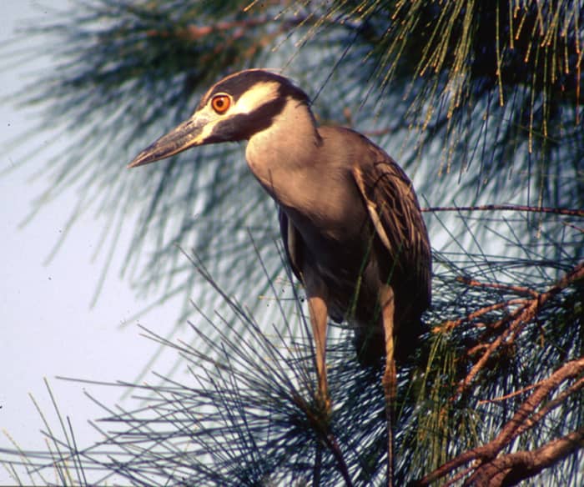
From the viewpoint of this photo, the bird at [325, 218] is 96.2 cm away.
